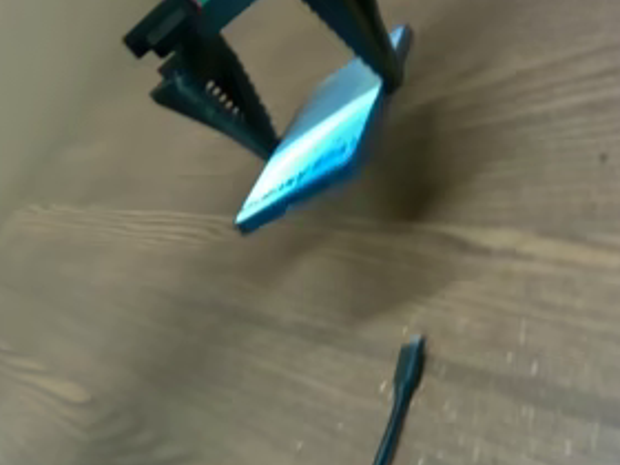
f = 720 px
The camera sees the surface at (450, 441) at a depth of 305mm.
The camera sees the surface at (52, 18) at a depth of 933mm.
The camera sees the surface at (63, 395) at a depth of 528mm.
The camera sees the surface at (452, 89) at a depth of 456mm.
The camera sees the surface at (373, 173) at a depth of 456mm.
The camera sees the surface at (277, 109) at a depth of 594mm.
